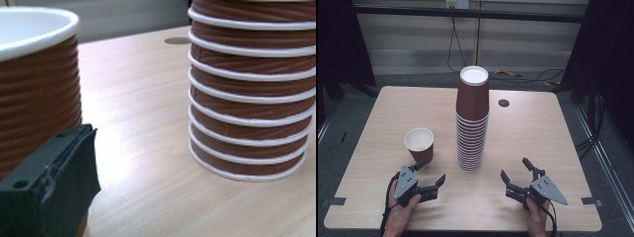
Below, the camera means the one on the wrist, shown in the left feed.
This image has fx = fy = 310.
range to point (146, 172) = 21.5 cm
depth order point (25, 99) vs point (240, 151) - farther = point (240, 151)
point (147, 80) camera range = 36.7 cm
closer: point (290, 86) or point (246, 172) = point (290, 86)
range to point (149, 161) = 22.6 cm
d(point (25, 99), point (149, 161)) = 13.2 cm
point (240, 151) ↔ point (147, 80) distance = 19.7 cm
